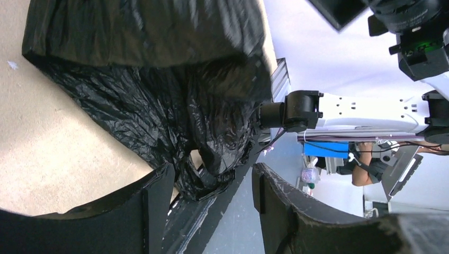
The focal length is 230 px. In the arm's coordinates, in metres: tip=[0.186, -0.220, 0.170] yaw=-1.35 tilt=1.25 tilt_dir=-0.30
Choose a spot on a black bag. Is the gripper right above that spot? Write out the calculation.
Black bag: at (124, 73)
Where the gripper would land: (90, 164)
Offset right in the picture ≈ 0.004 m
Offset up in the picture ≈ 0.092 m
Picture right, in the arm's axes = (cos(yaw), sin(yaw)) = (cos(-1.35), sin(-1.35)) = (0.219, -0.976)
Picture up, in the arm's axes = (-sin(yaw), cos(yaw)) = (0.976, 0.219)
Move = offset right × picture right + offset up × picture up = 0.004 × (0.219, -0.976) + 0.092 × (0.976, 0.219) = (0.091, 0.016) m
Goal = tip + move = (0.186, -0.220) + (0.091, 0.016) = (0.277, -0.204) m
Distance to move = √(0.091² + 0.016²) = 0.092 m
Lined up (within 0.02 m)? 0.092 ≥ 0.02, so no
